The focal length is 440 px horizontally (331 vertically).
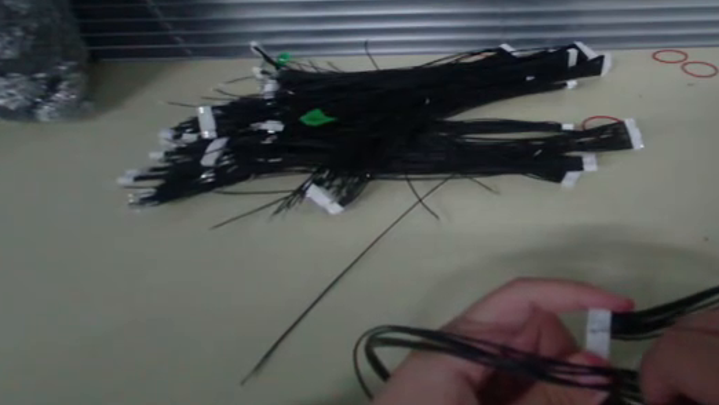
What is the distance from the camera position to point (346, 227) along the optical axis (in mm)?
305

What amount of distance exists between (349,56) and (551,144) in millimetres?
286

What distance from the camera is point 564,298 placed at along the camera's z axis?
0.550 ft

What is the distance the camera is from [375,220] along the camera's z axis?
0.303m

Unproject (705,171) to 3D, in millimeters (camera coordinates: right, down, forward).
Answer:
(234, -18, 256)

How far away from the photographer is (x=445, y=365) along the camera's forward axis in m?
0.170

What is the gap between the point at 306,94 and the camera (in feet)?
1.332

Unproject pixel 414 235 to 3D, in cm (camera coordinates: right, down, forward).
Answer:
(3.3, 2.7, 28.9)

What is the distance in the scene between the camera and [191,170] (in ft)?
1.195

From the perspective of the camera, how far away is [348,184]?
1.053ft

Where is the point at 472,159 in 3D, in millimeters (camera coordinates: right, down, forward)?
(77, -37, 314)

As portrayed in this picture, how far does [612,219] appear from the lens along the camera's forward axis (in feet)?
0.838

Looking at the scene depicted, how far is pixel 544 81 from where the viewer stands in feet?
1.168

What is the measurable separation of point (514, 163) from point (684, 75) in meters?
0.235
